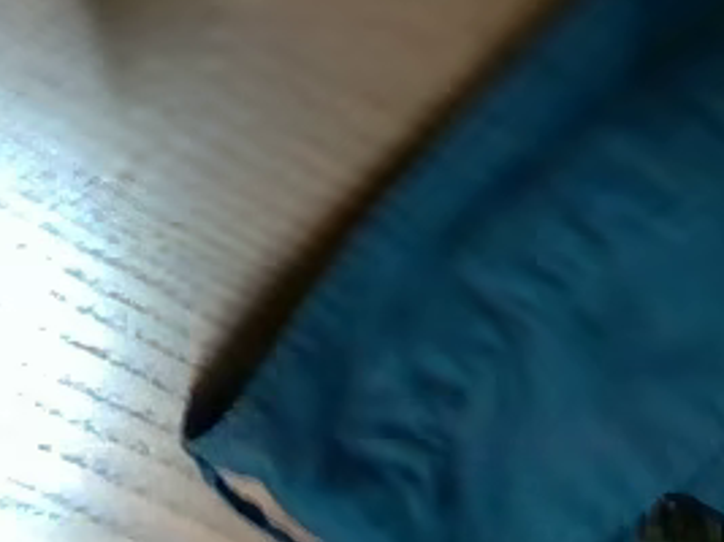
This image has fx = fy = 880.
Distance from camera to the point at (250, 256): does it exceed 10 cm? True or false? true
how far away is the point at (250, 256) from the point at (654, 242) 7.4 cm or so.
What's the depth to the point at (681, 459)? I'd say 19.4 cm.
